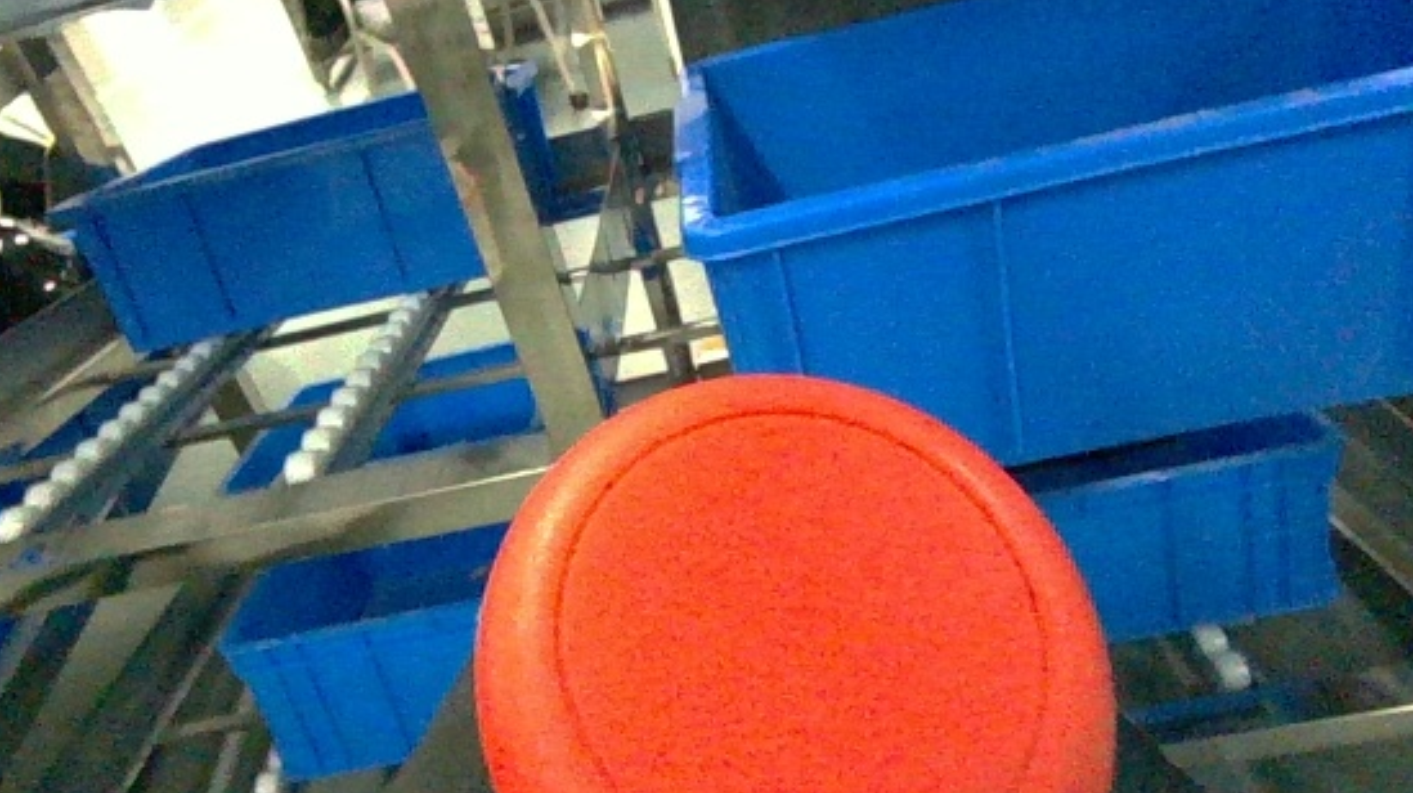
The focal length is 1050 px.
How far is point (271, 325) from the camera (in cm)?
114.1
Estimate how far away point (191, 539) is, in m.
0.70
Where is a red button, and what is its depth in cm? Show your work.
Position in the image: (799, 652)
Edge pixels: (477, 635), (1102, 635)
Size in pixels = 1102 − 477 = 625 px
Real size ≈ 3.9 cm
Depth = focal length × real size / size in pixels = 1050 × 3.9 / 625 = 6.6 cm
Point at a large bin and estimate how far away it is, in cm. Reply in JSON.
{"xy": [1084, 233], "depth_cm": 44.8}
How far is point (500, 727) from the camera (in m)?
0.06
